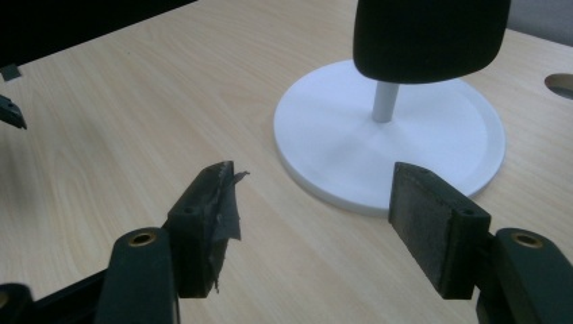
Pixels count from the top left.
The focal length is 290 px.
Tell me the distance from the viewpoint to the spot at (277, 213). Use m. 0.236 m.
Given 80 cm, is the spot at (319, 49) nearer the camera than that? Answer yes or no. Yes.
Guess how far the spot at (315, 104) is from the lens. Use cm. 30.3 cm.
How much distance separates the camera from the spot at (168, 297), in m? 0.050 m.
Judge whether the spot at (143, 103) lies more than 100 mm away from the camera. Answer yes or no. Yes.
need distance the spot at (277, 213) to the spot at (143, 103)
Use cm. 22.5 cm.
